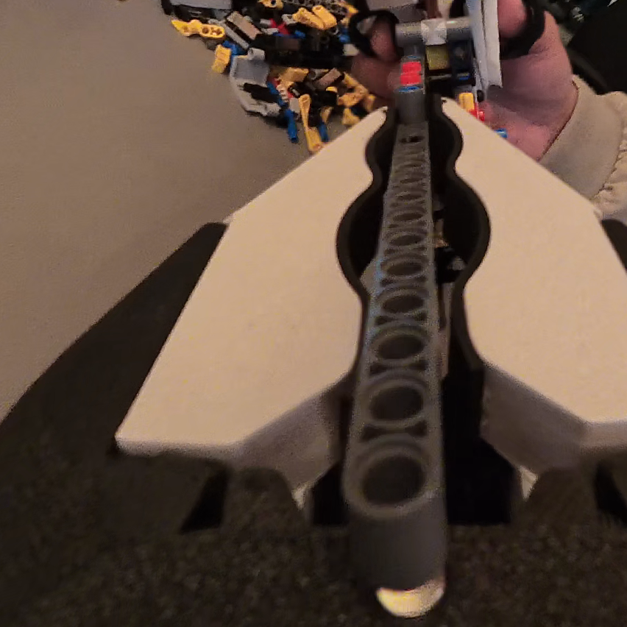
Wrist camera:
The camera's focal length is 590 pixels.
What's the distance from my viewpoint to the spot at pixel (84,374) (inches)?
3.2
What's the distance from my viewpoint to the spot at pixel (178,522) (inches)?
2.6
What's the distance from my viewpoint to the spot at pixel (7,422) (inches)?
3.1
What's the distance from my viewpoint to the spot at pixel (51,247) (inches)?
9.3
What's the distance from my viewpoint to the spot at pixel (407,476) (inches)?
2.1
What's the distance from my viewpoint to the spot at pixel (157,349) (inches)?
3.2
